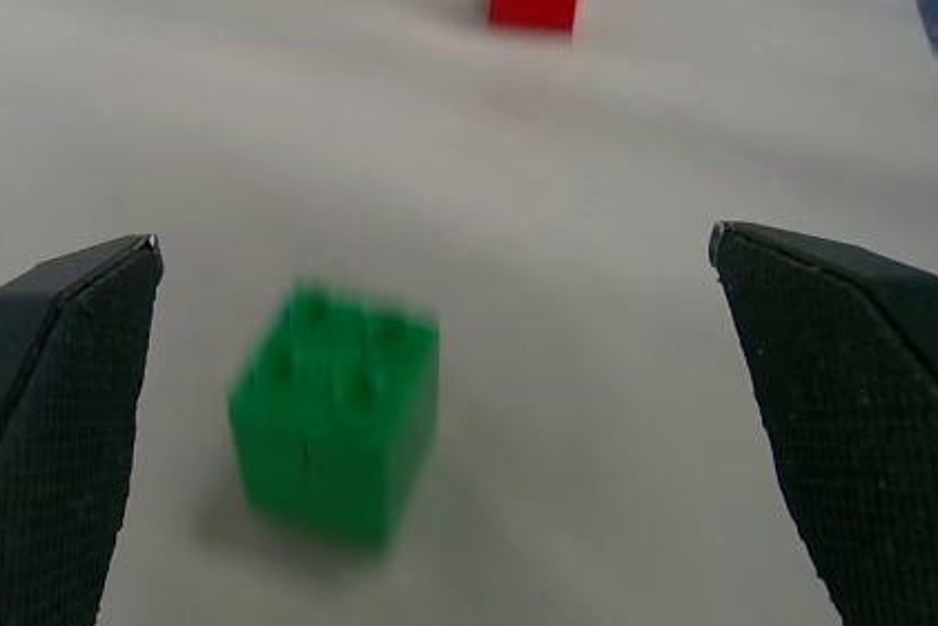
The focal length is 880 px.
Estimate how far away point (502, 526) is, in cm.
17.3
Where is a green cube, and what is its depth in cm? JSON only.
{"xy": [333, 397], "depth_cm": 15.3}
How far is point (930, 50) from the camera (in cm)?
31.1
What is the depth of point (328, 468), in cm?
15.5
